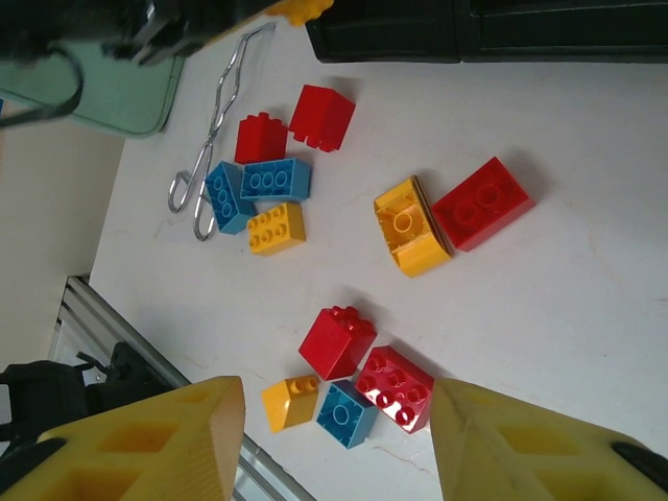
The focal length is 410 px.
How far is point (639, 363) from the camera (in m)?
0.198
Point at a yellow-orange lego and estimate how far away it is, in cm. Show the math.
Location: (413, 239)
Edges: (392, 189), (427, 270)
Span in the image = sqrt((427 - 392)^2 + (270 - 189)^2) = 88 px
Real span: about 5.8 cm
Depth = focal length * real span / span in the image = 410 * 5.8 / 88 = 27.0 cm
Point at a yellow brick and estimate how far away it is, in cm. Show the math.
Location: (275, 230)
Edges: (248, 240), (301, 219)
Span in the image = sqrt((301 - 248)^2 + (240 - 219)^2) = 57 px
Real span: about 5.0 cm
Depth = focal length * real span / span in the image = 410 * 5.0 / 57 = 36.0 cm
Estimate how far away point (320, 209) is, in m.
0.338
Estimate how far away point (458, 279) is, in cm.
25.9
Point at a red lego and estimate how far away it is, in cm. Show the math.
Location: (491, 198)
Edges: (447, 233), (514, 180)
Span in the image = sqrt((514 - 447)^2 + (233 - 180)^2) = 85 px
Real span: about 4.7 cm
Depth = focal length * real span / span in the image = 410 * 4.7 / 85 = 22.7 cm
